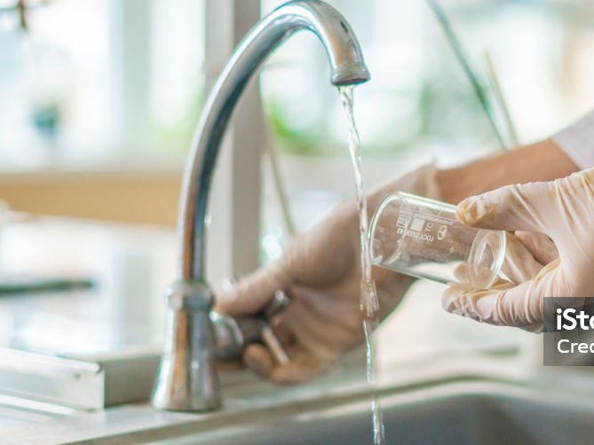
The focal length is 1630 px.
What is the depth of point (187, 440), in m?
0.90
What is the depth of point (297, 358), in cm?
101.7
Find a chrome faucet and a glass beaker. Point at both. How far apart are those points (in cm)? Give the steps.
Chrome faucet: pixel (217, 112), depth ≈ 90.9 cm
Glass beaker: pixel (432, 242), depth ≈ 81.3 cm
Difference in the image plane ≈ 14.1 cm
Depth difference = 90.9 - 81.3 = 9.6 cm
Total distance = sqrt(difference in the image plane^2 + depth difference^2) = sqrt(14.1^2 + 9.6^2) = 17.1 cm
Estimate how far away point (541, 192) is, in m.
0.77
